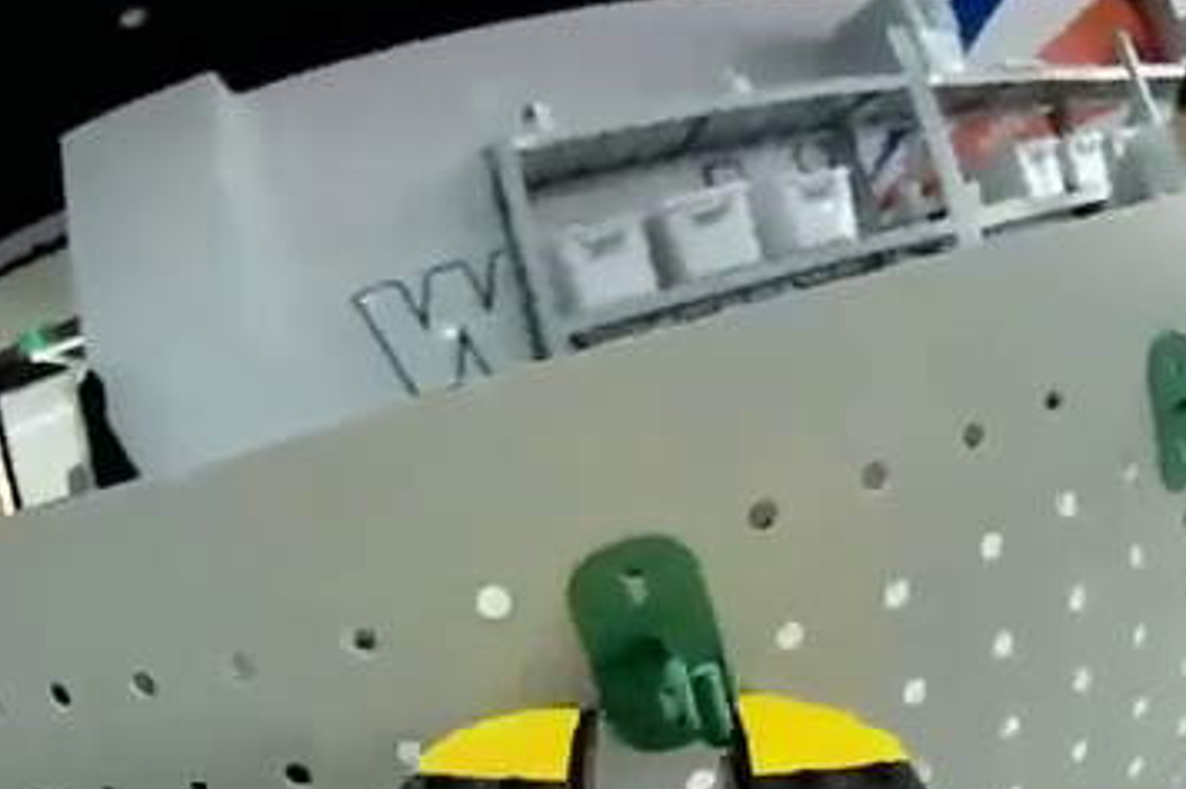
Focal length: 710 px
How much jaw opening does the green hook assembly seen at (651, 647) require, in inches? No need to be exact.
About 1 inch across.
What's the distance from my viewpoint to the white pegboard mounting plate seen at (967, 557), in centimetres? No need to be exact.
I'd say 14 centimetres.
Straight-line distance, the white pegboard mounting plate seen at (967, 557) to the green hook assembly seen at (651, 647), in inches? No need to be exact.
The distance is about 3 inches.
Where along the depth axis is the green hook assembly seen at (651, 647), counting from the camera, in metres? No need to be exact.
Roughly 0.12 metres from the viewpoint.
